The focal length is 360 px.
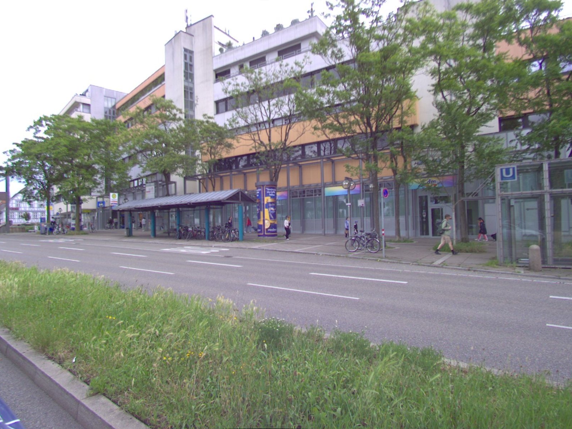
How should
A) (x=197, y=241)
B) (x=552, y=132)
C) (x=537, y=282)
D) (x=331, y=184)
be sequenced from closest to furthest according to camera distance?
(x=537, y=282) < (x=552, y=132) < (x=197, y=241) < (x=331, y=184)

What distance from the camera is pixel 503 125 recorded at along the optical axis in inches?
1218

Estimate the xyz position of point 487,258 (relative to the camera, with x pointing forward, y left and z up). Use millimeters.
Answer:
(15342, -8371, -1766)

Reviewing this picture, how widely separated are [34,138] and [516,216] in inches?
1824

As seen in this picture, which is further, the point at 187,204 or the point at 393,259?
the point at 187,204

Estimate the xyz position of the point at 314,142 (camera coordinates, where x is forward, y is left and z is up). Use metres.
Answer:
(33.20, -2.56, 6.47)

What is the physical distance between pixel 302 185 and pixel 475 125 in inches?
732

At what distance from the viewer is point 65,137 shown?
1361 inches

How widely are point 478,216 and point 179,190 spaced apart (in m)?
32.2

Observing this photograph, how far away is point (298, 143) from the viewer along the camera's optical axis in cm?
3401

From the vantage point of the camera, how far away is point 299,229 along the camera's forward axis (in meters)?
34.0

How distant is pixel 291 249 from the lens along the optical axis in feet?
66.0

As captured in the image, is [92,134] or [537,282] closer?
[537,282]

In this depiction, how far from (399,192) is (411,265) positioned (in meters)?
11.0

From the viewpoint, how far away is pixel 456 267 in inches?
507

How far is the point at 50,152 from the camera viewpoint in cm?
3348

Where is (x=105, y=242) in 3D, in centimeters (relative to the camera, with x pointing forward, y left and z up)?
(2928, 1524, -229)

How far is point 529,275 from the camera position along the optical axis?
11.3m

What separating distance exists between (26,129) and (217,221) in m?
21.5

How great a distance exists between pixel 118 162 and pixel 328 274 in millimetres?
29332

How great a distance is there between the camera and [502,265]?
502 inches

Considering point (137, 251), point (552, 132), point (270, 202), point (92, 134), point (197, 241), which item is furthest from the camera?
point (92, 134)

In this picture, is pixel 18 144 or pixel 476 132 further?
pixel 18 144
